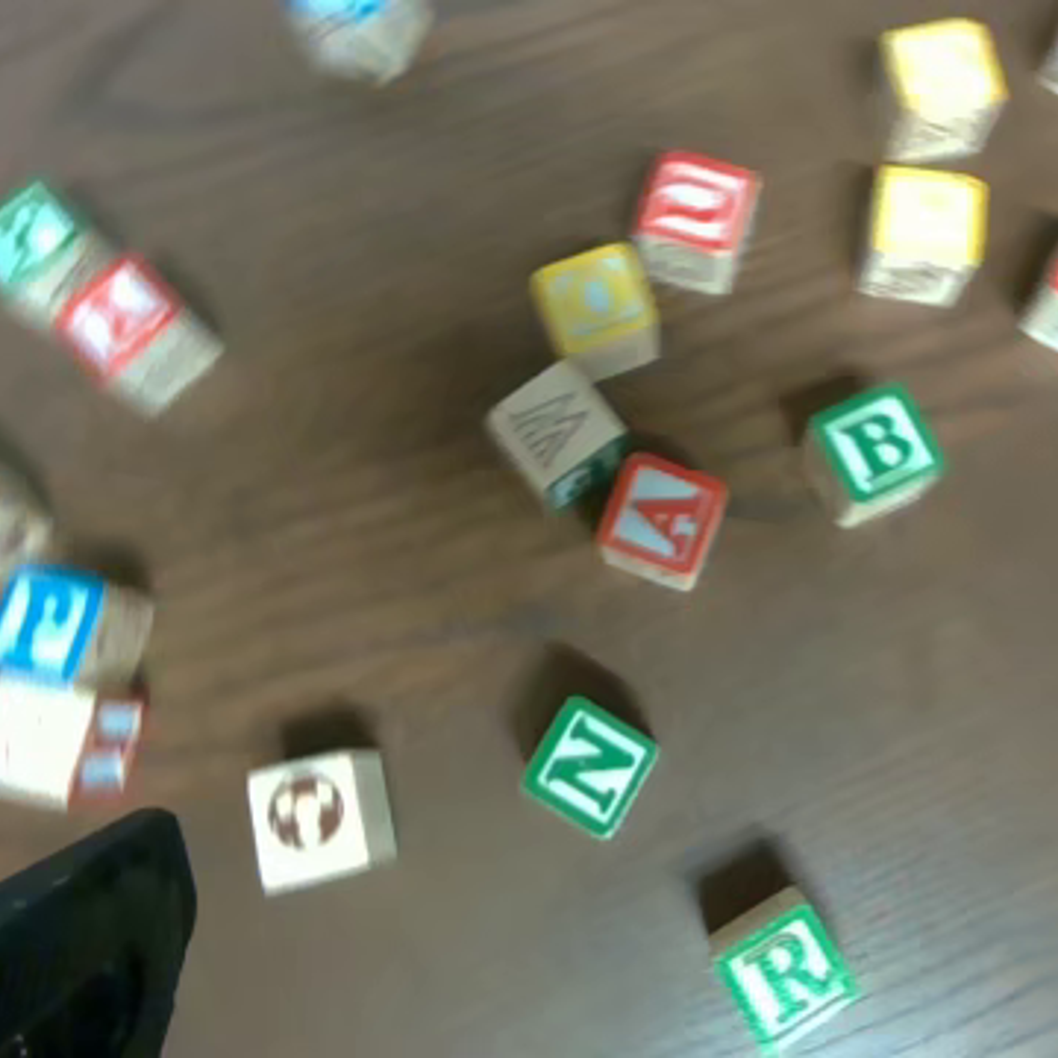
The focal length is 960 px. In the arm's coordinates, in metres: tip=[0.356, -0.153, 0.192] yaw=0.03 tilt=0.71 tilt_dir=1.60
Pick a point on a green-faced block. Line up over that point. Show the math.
Green-faced block: pixel (595, 759)
Where the gripper would land: (644, 810)
Offset right in the image ≈ -0.014 m
Offset up in the image ≈ 0.013 m
Image right, in the arm's axes = (cos(yaw), sin(yaw)) = (cos(0.03), sin(0.03)) = (1.000, 0.030)
Image up, in the arm's axes = (-sin(yaw), cos(yaw)) = (-0.030, 1.000)
Move = offset right · image right + offset up · image up = -0.014 · (1.000, 0.030) + 0.013 · (-0.030, 1.000) = (-0.014, 0.013) m
New position = tip + move = (0.356, -0.153) + (-0.014, 0.013) = (0.342, -0.140) m
Distance to move = √((-0.014)² + 0.013²) = 0.019 m
Lined up before moving (within 0.02 m)? 0.019 < 0.02, so yes
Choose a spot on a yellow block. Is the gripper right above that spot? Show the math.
Yellow block: pixel (927, 204)
Where the gripper would land: (644, 810)
Offset right in the image ≈ 0.087 m
Offset up in the image ≈ 0.180 m
Image right, in the arm's axes = (cos(yaw), sin(yaw)) = (cos(0.03), sin(0.03)) = (1.000, 0.030)
Image up, in the arm's axes = (-sin(yaw), cos(yaw)) = (-0.030, 1.000)
Move = offset right · image right + offset up · image up = 0.087 · (1.000, 0.030) + 0.180 · (-0.030, 1.000) = (0.082, 0.183) m
New position = tip + move = (0.356, -0.153) + (0.082, 0.183) = (0.438, 0.030) m
Distance to move = √(0.082² + 0.183²) = 0.201 m
Lined up (within 0.02 m)? 0.201 ≥ 0.02, so no
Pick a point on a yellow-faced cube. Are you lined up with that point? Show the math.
Yellow-faced cube: pixel (595, 304)
Where the gripper would land: (644, 810)
Offset right in the image ≈ -0.016 m
Offset up in the image ≈ 0.149 m
Image right, in the arm's axes = (cos(yaw), sin(yaw)) = (cos(0.03), sin(0.03)) = (1.000, 0.030)
Image up, in the arm's axes = (-sin(yaw), cos(yaw)) = (-0.030, 1.000)
Move = offset right · image right + offset up · image up = -0.016 · (1.000, 0.030) + 0.149 · (-0.030, 1.000) = (-0.020, 0.149) m
New position = tip + move = (0.356, -0.153) + (-0.020, 0.149) = (0.336, -0.004) m
Distance to move = √((-0.020)² + 0.149²) = 0.150 m
Lined up (within 0.02 m)? 0.150 ≥ 0.02, so no
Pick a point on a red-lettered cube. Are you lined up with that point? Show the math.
Red-lettered cube: pixel (700, 195)
Where the gripper would land: (644, 810)
Offset right in the image ≈ 0.018 m
Offset up in the image ≈ 0.186 m
Image right, in the arm's axes = (cos(yaw), sin(yaw)) = (cos(0.03), sin(0.03)) = (1.000, 0.030)
Image up, in the arm's axes = (-sin(yaw), cos(yaw)) = (-0.030, 1.000)
Move = offset right · image right + offset up · image up = 0.018 · (1.000, 0.030) + 0.186 · (-0.030, 1.000) = (0.012, 0.187) m
New position = tip + move = (0.356, -0.153) + (0.012, 0.187) = (0.368, 0.034) m
Distance to move = √(0.012² + 0.187²) = 0.187 m
Lined up (within 0.02 m)? 0.187 ≥ 0.02, so no
